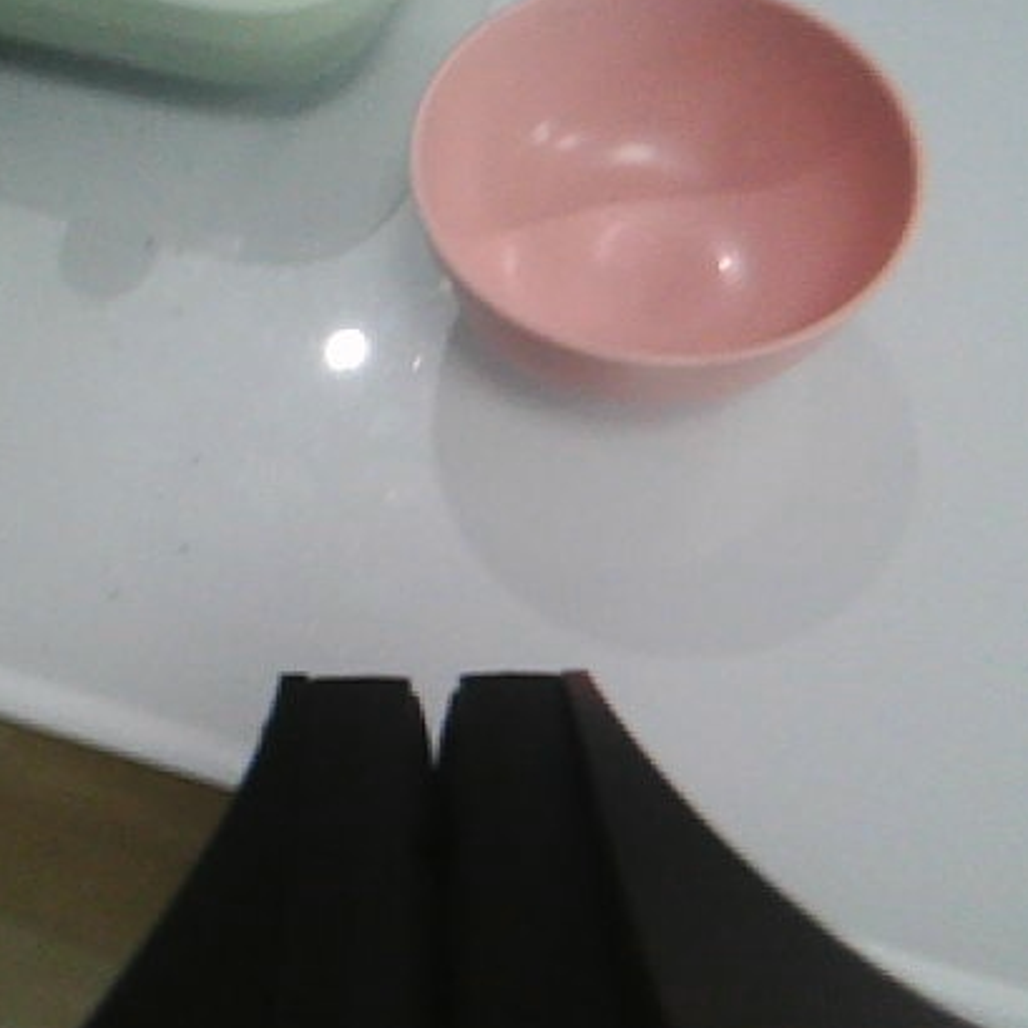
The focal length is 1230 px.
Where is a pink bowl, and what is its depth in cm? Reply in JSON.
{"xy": [662, 167], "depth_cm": 36.7}
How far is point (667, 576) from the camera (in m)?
0.332
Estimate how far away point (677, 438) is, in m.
0.352
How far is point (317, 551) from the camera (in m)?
0.339
